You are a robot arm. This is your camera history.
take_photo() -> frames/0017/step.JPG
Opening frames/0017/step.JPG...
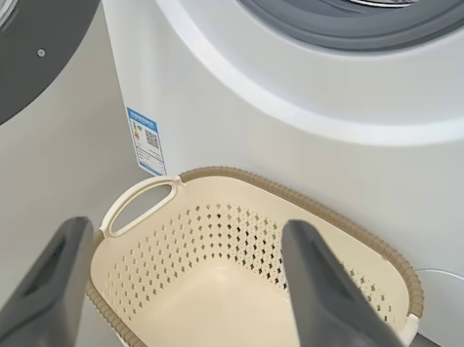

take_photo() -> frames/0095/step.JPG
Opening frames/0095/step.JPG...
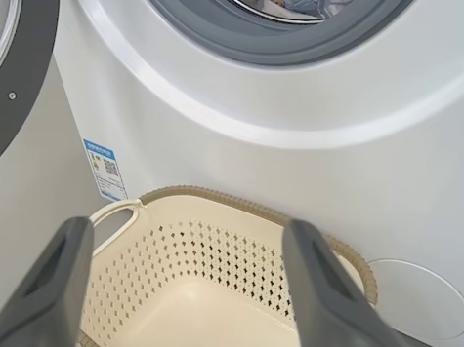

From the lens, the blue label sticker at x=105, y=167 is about 26.9 inches away.
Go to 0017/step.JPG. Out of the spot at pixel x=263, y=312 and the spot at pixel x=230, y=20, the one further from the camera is the spot at pixel x=263, y=312.
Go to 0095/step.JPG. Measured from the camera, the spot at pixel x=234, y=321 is 22.2 inches away.
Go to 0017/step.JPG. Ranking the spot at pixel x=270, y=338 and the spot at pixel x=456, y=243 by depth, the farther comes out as the spot at pixel x=270, y=338.
